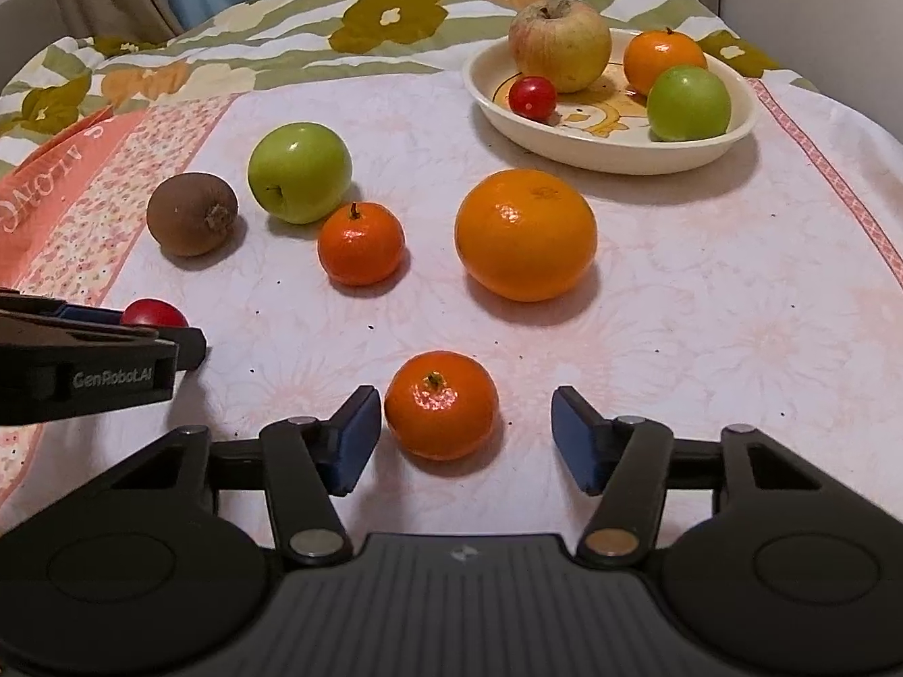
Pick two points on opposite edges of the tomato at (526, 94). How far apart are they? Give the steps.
Real span ≈ 3.0 cm
Edge pixels: (510, 89), (556, 104)
Apparent span = √((556 - 510)² + (104 - 89)²) = 48 px
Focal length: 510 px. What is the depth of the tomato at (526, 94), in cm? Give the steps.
Distance = focal length × real span / apparent span = 510 × 3.0 / 48 = 31.9 cm
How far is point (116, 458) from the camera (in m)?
0.167
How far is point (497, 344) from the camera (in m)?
0.202
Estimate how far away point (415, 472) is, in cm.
16.5
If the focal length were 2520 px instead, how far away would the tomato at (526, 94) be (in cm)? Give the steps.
Distance = focal length × real span / apparent span = 2520 × 3.0 / 48 = 157.5 cm
